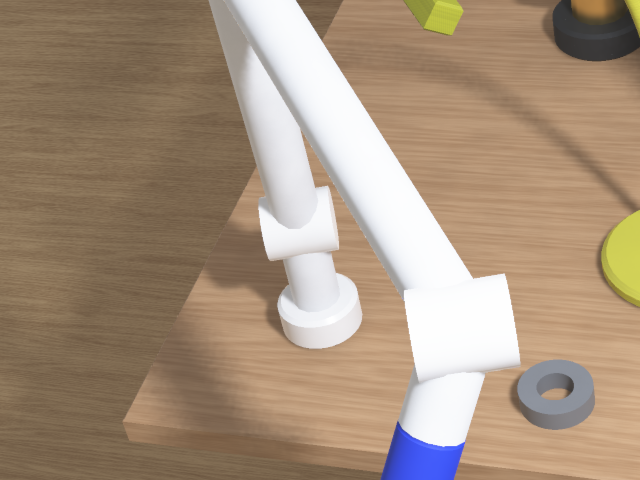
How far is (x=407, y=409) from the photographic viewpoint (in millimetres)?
1030

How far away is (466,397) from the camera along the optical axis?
101.6 cm

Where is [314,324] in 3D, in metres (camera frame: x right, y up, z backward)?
(-0.005, -0.077, -1.519)

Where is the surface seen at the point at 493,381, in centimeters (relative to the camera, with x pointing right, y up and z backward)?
(15.2, -12.4, -147.1)

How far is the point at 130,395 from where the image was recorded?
111.38 inches

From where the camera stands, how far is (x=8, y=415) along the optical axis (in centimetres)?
284.5

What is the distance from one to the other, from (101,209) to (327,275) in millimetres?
1781

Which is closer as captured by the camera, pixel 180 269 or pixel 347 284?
pixel 347 284

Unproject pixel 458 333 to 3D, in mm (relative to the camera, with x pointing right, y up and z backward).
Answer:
(82, -55, -992)

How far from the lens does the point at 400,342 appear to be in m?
1.529

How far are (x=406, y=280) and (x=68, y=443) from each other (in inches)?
72.00

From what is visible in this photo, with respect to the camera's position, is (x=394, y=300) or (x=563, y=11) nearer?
(x=394, y=300)

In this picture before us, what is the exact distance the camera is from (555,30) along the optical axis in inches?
71.57

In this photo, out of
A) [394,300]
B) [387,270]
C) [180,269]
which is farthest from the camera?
[180,269]

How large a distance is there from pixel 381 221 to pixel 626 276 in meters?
0.525

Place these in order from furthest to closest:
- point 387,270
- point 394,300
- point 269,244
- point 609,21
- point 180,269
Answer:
point 180,269, point 609,21, point 394,300, point 269,244, point 387,270

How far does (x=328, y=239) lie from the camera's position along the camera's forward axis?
1464 millimetres

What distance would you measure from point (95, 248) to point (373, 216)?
2140 mm

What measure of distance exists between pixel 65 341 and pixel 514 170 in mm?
1451

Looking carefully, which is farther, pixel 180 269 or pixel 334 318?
pixel 180 269

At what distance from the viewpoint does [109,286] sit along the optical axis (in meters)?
3.056

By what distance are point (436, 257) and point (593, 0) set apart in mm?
822

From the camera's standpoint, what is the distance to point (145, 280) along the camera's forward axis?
10.007 feet
